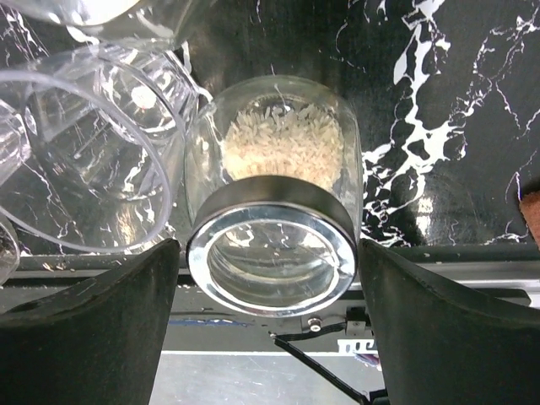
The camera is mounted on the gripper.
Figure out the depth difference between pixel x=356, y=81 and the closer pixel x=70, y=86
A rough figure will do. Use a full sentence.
Relative to pixel x=70, y=86, pixel x=356, y=81 is further back by 3 inches.
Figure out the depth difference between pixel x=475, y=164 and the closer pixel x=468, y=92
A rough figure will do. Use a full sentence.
Relative to pixel x=468, y=92, pixel x=475, y=164 is further back by 1 inch.
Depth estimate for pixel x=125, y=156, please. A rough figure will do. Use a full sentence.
The distance between the lens and pixel x=125, y=156 is 9 inches.
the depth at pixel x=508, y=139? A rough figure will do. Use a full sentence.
In this image, the depth of pixel x=508, y=139 is roughly 8 inches.
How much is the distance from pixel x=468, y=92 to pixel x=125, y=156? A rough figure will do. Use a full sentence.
Taking depth into account, pixel x=468, y=92 and pixel x=125, y=156 are 9 inches apart.
